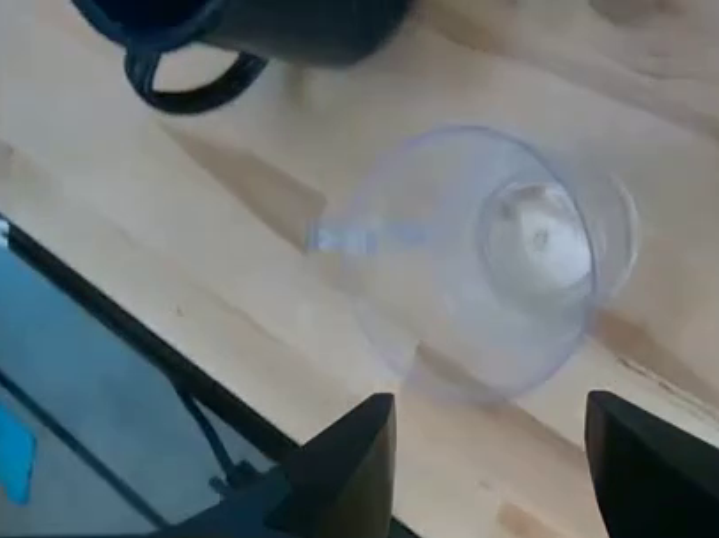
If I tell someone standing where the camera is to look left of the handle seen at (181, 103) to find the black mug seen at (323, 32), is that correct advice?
No.
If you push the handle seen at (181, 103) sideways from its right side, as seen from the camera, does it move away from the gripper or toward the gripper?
Away from the gripper.
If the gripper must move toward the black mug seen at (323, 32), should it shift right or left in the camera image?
Left.
